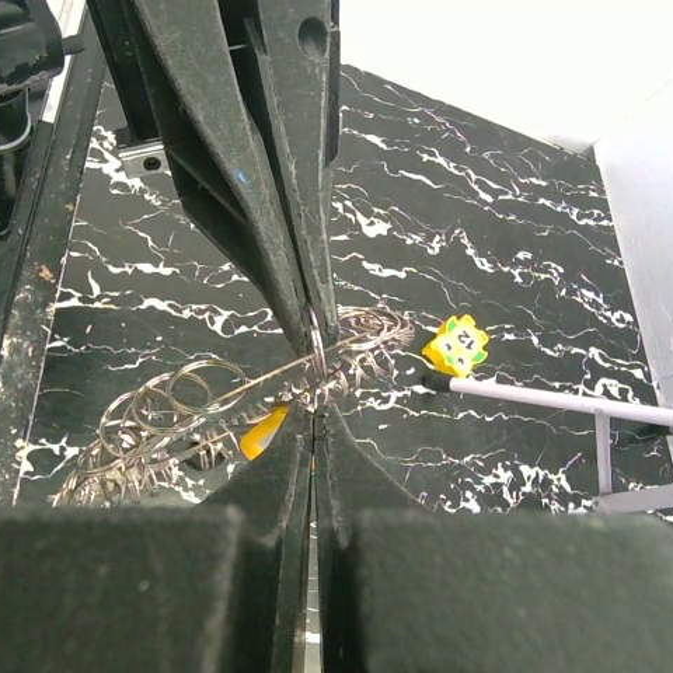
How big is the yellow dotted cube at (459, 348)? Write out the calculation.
Actual span ≈ 5.1 cm
Endpoints: (438, 328), (474, 363)
Span in pixels = √((474 − 438)² + (363 − 328)²) = 50 px
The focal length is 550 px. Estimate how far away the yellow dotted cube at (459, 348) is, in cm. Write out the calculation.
Depth = focal length × actual span ÷ span in pixels = 550 × 5.1 ÷ 50 = 56.1 cm
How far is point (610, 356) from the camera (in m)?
0.69
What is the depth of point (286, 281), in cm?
14.9
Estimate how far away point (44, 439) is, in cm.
38.8
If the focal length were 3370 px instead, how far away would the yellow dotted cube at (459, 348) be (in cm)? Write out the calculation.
Depth = focal length × actual span ÷ span in pixels = 3370 × 5.1 ÷ 50 = 343.7 cm
